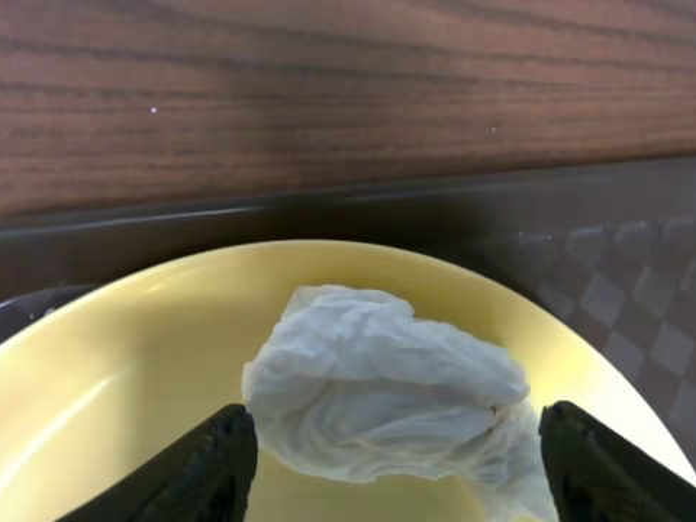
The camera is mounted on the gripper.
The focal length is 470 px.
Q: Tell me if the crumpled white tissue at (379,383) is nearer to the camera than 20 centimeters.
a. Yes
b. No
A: a
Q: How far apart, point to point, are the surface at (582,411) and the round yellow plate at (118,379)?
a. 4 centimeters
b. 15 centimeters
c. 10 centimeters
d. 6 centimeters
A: c
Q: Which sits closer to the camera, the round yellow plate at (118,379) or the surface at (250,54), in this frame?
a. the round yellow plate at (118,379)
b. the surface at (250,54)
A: a
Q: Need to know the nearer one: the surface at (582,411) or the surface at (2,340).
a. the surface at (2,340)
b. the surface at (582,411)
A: b
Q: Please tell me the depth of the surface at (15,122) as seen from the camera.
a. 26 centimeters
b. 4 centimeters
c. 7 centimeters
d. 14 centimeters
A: d
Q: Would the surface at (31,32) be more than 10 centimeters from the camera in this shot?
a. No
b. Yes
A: b
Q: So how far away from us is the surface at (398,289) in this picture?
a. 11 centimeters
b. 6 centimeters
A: a
